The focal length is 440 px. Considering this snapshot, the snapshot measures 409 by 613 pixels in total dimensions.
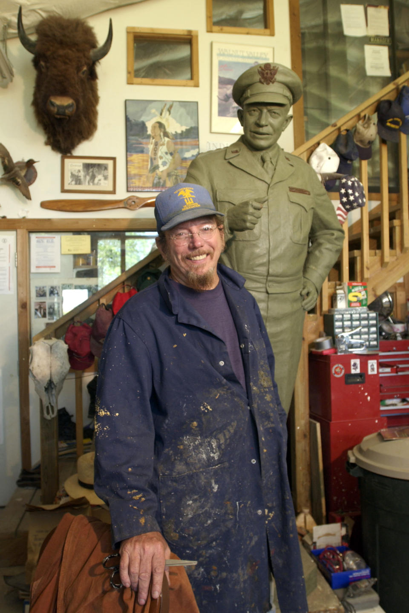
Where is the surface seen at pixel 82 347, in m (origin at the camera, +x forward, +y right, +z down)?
(3.11, -0.87, 0.29)

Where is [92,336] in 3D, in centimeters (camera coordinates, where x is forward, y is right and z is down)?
(310, -80, 21)

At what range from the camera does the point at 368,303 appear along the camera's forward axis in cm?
323

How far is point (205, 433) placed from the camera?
1329 millimetres

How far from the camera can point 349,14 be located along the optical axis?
4.41 m

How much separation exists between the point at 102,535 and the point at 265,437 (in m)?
0.57

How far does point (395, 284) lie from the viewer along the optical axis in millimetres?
3979

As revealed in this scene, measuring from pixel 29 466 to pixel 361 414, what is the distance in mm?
2805

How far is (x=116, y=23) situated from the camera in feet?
12.6

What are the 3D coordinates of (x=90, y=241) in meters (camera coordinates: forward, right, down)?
(3.91, -1.03, -0.59)

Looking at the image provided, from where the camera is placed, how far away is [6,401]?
12.5 ft

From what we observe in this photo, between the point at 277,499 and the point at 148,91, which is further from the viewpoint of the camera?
the point at 148,91

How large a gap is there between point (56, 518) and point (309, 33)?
4.73 metres

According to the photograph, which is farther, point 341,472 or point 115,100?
point 115,100

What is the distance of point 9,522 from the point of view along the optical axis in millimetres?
3254

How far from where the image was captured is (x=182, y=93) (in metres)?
3.92

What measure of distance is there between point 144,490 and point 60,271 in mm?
3081

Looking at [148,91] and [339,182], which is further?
[148,91]

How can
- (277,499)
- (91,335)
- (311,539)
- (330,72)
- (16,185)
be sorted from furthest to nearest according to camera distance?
1. (330,72)
2. (16,185)
3. (91,335)
4. (311,539)
5. (277,499)

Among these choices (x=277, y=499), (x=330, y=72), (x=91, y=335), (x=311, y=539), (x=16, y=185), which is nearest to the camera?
(x=277, y=499)

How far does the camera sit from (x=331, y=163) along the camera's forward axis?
290cm

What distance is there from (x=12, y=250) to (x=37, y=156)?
33.3 inches

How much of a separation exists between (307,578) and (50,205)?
3.28 meters
